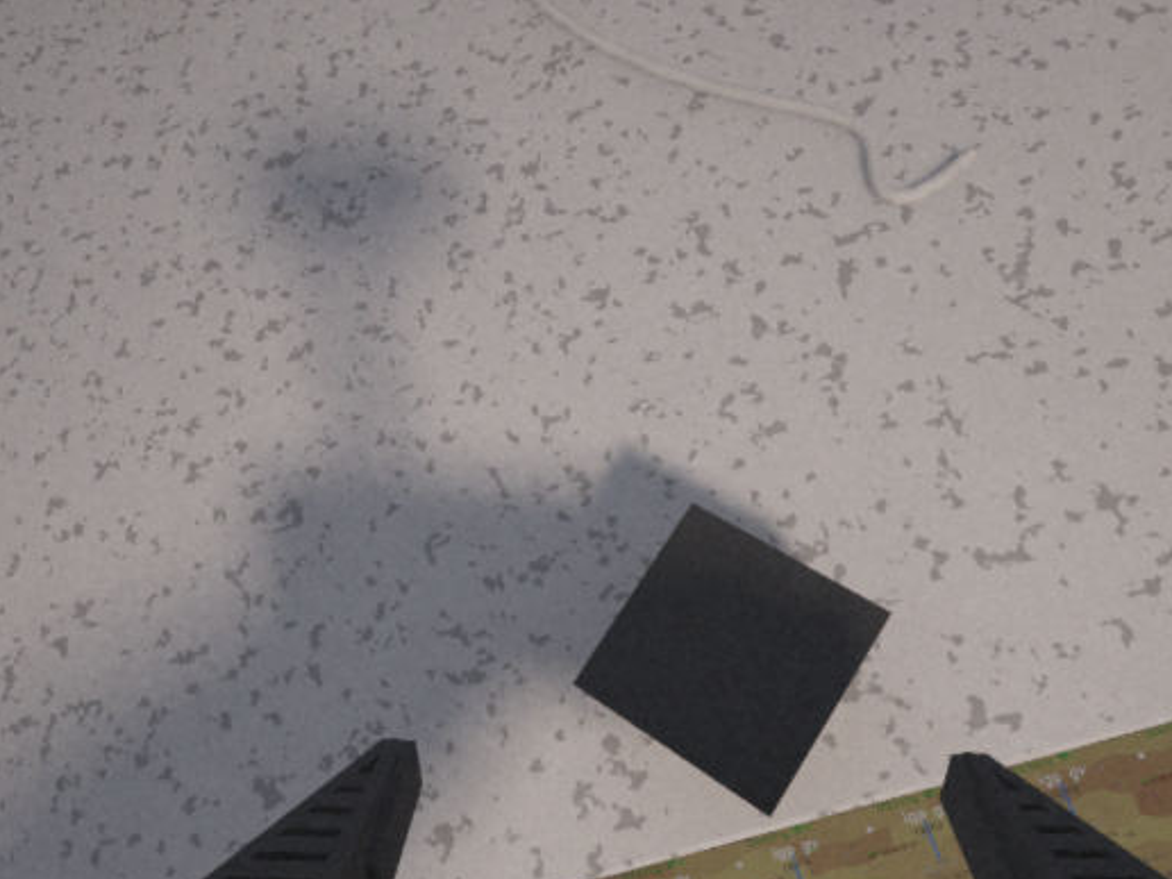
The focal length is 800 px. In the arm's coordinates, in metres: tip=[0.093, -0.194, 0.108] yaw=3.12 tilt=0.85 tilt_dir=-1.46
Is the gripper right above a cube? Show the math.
Cube: at (732, 655)
Spot straight below the gripper: (710, 785)
Gap right in the image ≈ 0.009 m
Gap up in the image ≈ 0.031 m
Image right, in the arm's axes = (cos(yaw), sin(yaw)) = (cos(3.12), sin(3.12)) = (-1.000, 0.022)
Image up, in the arm's axes = (-sin(yaw), cos(yaw)) = (-0.022, -1.000)
Move = gap right × image right + gap up × image up = 0.009 × (-1.000, 0.022) + 0.031 × (-0.022, -1.000) = (-0.010, -0.031) m
Target = tip + move = (0.093, -0.194) + (-0.010, -0.031) = (0.083, -0.225) m
Length of the move = √((-0.010)² + (-0.031)²) = 0.033 m
Lined up (within 0.02 m)? 0.033 ≥ 0.02, so no
